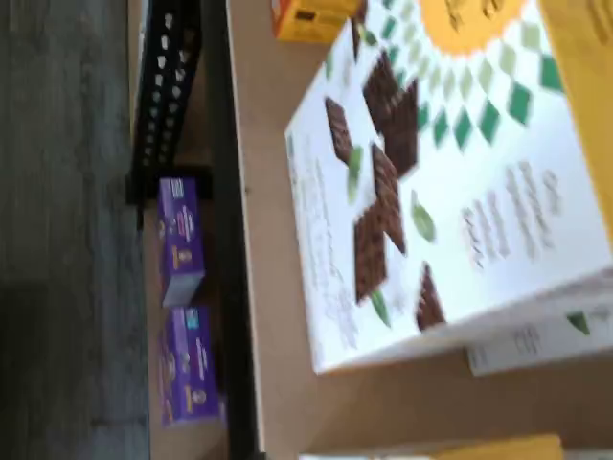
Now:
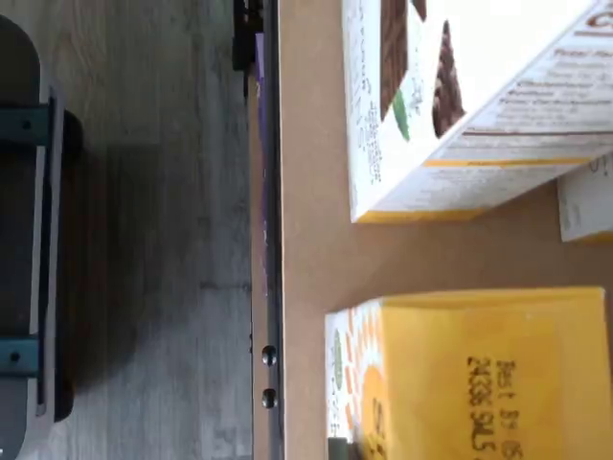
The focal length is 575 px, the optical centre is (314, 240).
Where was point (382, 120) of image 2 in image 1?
[358, 305]
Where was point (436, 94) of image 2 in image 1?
[419, 305]
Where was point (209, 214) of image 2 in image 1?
[101, 348]
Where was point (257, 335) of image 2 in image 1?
out of view
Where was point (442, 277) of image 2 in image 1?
[389, 414]
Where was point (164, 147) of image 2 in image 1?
[52, 281]
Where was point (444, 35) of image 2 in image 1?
[426, 272]
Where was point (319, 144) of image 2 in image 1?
[285, 310]
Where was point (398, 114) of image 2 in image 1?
[378, 306]
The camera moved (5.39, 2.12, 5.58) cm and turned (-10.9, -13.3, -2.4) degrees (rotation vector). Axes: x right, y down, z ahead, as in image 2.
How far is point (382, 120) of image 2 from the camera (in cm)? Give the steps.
Match in image 1: (358, 305)
Lens distortion: small
Corrected for the turn = (358, 305) rotated by (10.9, 13.3, 2.4) degrees = (497, 200)
Disparity in x = 497 − 382 = 115 px
Pixels from centre = 497 − 314 = 183 px
Depth = (focal length × move right − pixels from centre × move ahead) / disparity = (575 × 5.39 − 183 × 5.58) / 115 = (3099.25 − 1021.14) / 115 = 2078.11 / 115 = 18.1 cm
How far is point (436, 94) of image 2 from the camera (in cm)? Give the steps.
Match in image 1: (419, 305)
Lens distortion: small
Corrected for the turn = (419, 305) rotated by (10.9, 13.3, 2.4) degrees = (565, 203)
Disparity in x = 565 − 436 = 129 px
Pixels from centre = 565 − 314 = 251 px
Depth = (focal length × move right − pixels from centre × move ahead) / disparity = (575 × 5.39 − 251 × 5.58) / 129 = (3099.25 − 1400.58) / 129 = 1698.67 / 129 = 13.2 cm
